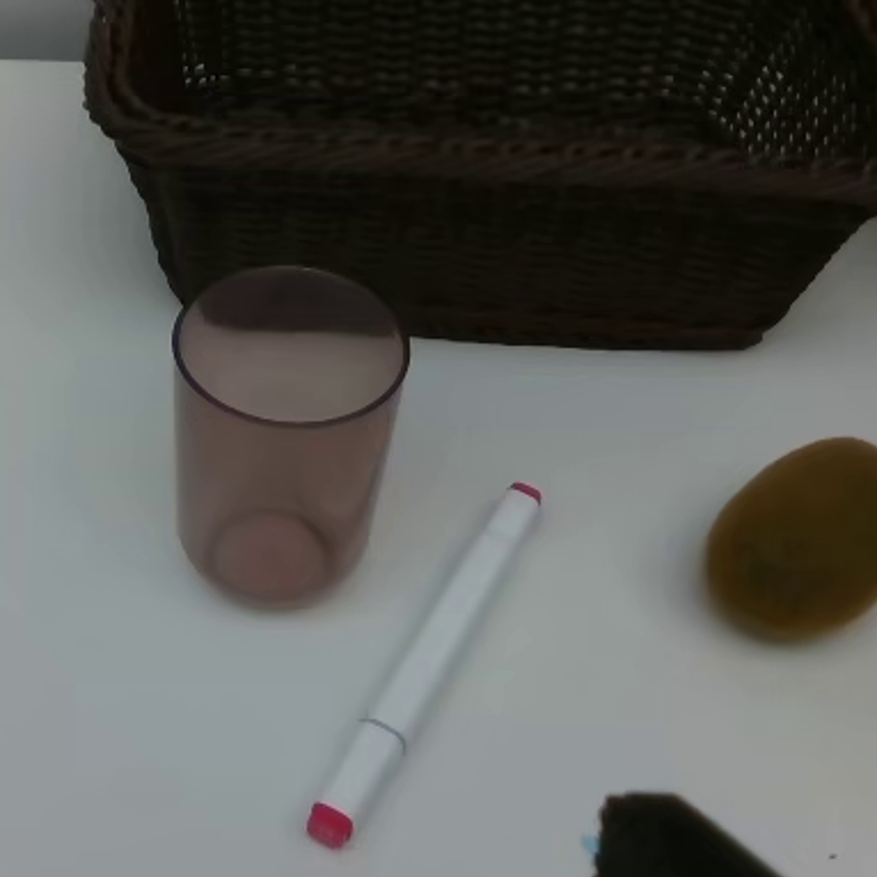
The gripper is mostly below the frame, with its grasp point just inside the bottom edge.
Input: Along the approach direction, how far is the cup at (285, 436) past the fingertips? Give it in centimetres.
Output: 27.0 cm
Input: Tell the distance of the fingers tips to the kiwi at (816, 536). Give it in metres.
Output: 0.384 m
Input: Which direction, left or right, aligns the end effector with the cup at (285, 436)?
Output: Right
